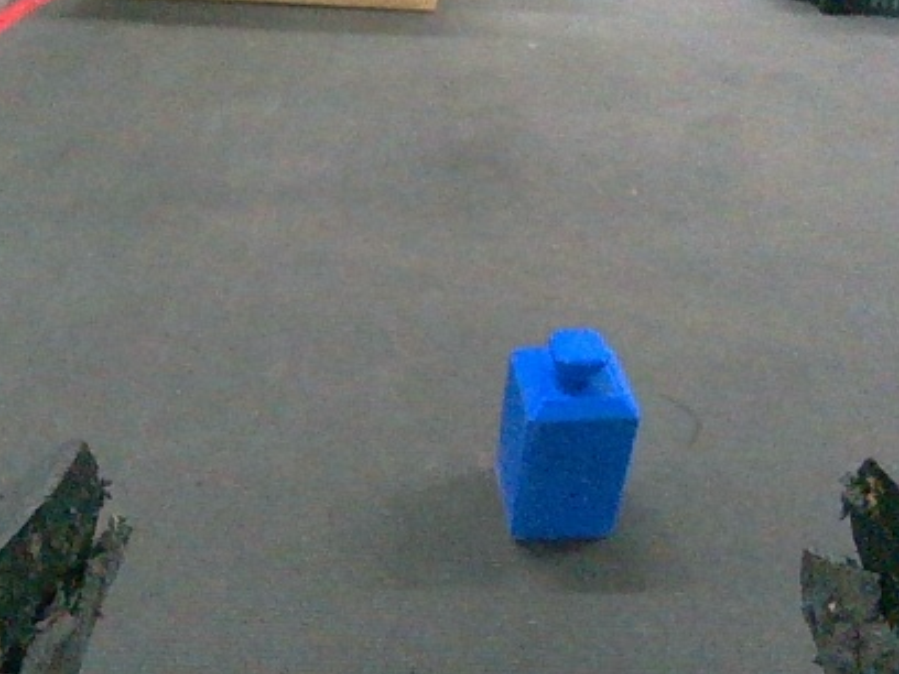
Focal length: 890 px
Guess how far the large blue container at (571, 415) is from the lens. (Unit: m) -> approx. 0.35 metres
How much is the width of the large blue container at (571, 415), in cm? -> approx. 6 centimetres
